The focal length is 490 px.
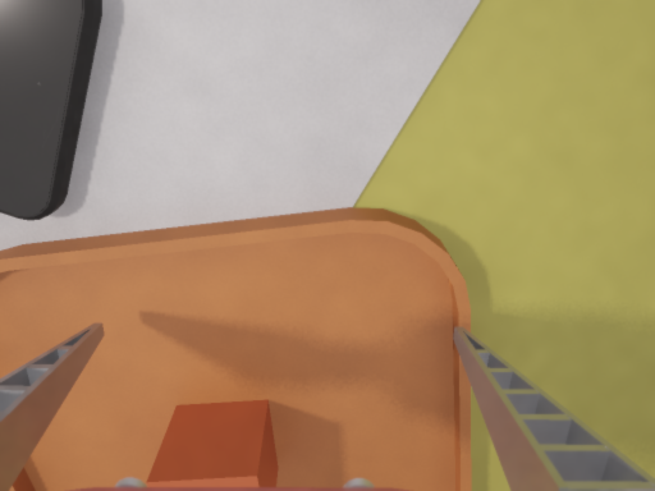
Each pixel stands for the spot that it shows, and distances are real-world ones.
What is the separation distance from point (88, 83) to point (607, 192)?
0.483 feet

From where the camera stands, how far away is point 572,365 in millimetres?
169

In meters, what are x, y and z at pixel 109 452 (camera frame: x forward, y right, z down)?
(0.177, -0.078, 0.074)

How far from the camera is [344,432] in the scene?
6.86 inches

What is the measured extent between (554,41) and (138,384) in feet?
0.530

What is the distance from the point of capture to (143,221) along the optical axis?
0.145m

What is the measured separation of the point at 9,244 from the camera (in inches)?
5.82

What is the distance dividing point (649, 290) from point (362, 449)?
0.109m

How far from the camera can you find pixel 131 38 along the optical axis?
0.412 feet

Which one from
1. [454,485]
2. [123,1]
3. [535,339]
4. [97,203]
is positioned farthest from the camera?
[454,485]

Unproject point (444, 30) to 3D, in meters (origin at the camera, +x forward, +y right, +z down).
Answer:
(0.126, 0.030, -0.055)

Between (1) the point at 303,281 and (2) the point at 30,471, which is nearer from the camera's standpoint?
(1) the point at 303,281

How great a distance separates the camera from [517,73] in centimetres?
13.1

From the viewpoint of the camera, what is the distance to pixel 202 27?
4.91 inches

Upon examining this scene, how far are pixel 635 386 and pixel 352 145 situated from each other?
0.132m

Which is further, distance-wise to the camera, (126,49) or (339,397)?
(339,397)

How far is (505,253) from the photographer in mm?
152

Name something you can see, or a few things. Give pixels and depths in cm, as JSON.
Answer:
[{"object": "cube", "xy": [218, 446], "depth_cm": 15.0}, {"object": "tray", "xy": [252, 336], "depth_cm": 15.8}]
